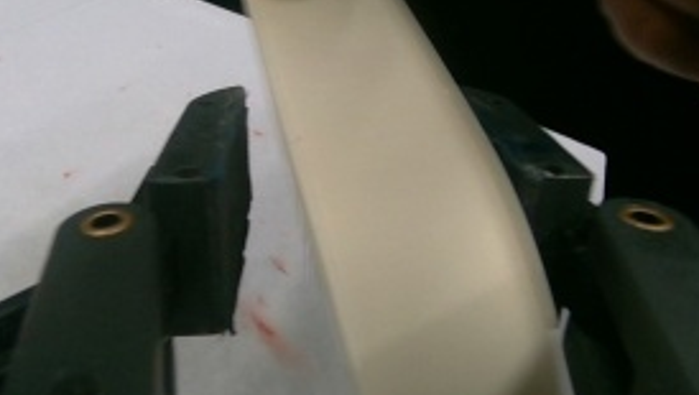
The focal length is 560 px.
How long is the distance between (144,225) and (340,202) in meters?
0.028

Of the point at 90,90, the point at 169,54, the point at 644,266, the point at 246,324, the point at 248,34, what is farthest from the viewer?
the point at 248,34

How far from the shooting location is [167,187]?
80 millimetres

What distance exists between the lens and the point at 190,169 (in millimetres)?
83

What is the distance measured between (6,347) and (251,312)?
143 millimetres

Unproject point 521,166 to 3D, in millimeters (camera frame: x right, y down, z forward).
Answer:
(26, -5, 87)

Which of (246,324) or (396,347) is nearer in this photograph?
(396,347)

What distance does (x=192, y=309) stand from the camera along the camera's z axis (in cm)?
8.5

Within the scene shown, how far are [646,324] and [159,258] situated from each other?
6.0 cm

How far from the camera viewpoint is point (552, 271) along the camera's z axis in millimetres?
87

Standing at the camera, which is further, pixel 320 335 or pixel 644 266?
pixel 320 335

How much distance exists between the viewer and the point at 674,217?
82 mm

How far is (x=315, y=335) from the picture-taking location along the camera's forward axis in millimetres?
211

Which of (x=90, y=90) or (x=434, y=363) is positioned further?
(x=90, y=90)

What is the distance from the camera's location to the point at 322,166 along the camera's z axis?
0.087m

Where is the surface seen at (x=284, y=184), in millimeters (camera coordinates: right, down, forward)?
(-32, -6, 266)

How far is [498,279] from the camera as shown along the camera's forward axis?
77mm

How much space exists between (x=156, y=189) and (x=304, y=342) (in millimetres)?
139

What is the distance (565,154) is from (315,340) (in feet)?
0.462

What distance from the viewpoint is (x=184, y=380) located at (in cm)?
18.7

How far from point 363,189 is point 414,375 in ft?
0.089

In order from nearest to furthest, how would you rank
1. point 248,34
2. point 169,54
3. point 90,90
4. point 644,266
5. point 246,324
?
1. point 644,266
2. point 246,324
3. point 90,90
4. point 169,54
5. point 248,34

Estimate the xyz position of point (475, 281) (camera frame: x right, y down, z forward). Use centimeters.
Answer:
(1.7, 1.1, 7.6)
